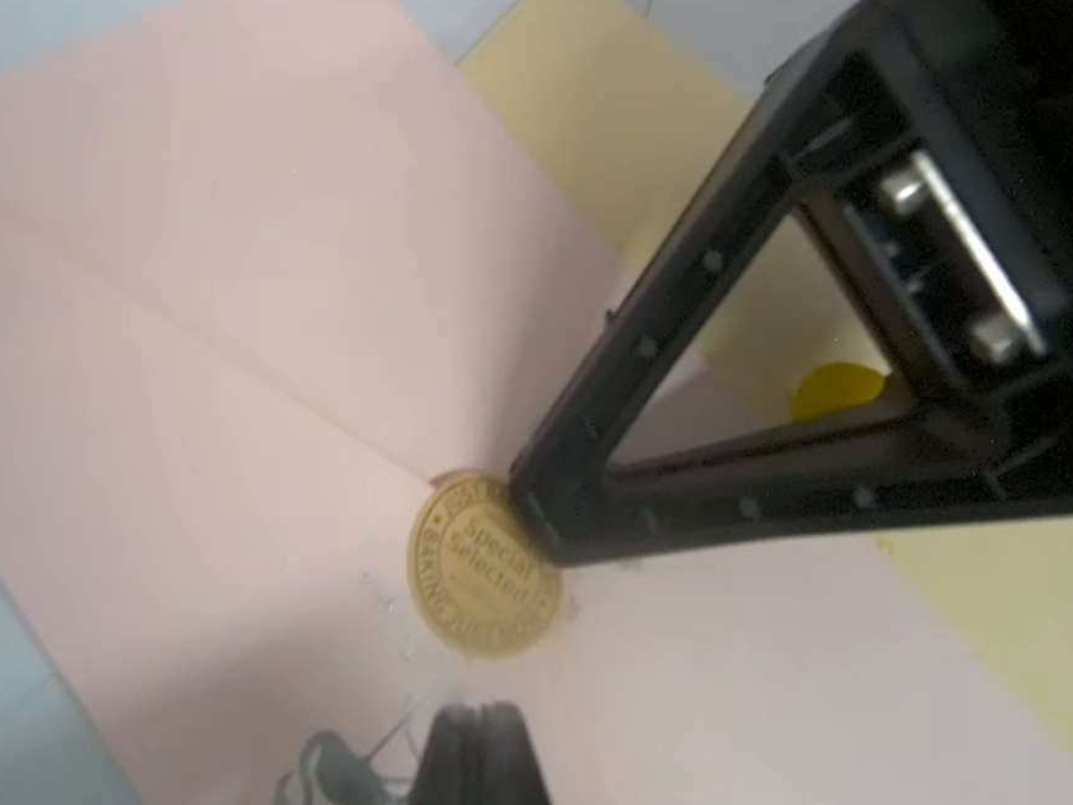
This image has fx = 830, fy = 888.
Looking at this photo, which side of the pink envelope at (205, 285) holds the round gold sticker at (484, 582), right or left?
Right

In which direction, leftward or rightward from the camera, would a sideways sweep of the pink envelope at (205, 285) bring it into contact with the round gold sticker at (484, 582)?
Rightward

